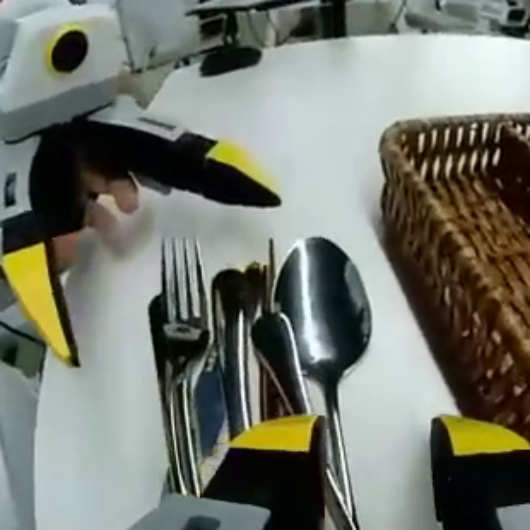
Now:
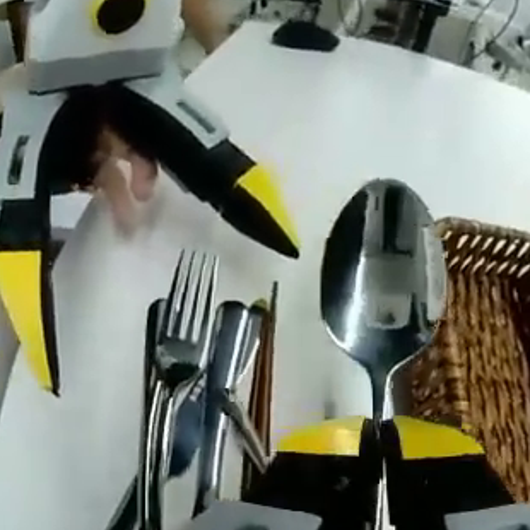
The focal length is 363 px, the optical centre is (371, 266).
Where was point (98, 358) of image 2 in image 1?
[112, 370]
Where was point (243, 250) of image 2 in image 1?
[226, 231]
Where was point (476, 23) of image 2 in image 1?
[387, 2]
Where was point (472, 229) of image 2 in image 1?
[425, 126]
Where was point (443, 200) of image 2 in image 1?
hidden
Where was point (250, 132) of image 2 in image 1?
hidden
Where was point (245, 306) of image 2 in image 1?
[240, 272]
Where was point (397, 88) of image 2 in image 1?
[329, 69]
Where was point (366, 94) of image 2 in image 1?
[302, 83]
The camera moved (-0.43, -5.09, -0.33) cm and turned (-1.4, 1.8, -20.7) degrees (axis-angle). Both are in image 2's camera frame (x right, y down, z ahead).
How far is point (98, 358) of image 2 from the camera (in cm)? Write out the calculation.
Match in image 1: (112, 370)
Lens distortion: too large to triangulate
Estimated depth ~ 15.0 cm
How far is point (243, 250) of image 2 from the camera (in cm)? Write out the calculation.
Match in image 1: (226, 231)
Lens distortion: too large to triangulate
Estimated depth ~ 22.2 cm
